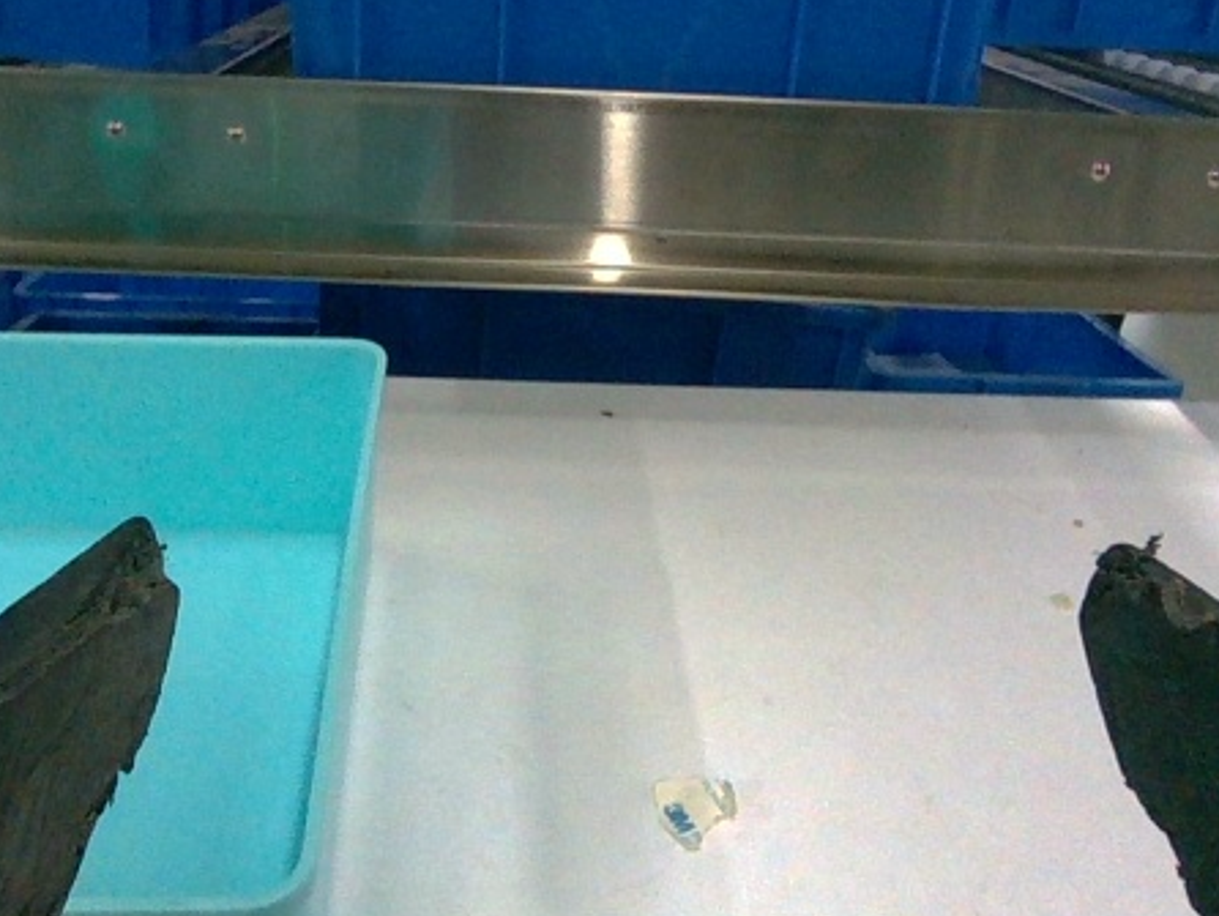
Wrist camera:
What's the actual width across the small scrap?
A: 3 cm
B: 5 cm
Answer: A
What's the depth to the small scrap?
A: 6 cm
B: 38 cm
C: 11 cm
D: 20 cm
Answer: B
What's the distance from my viewpoint to the tabletop?
A: 158 cm
B: 48 cm
C: 287 cm
D: 87 cm
Answer: B
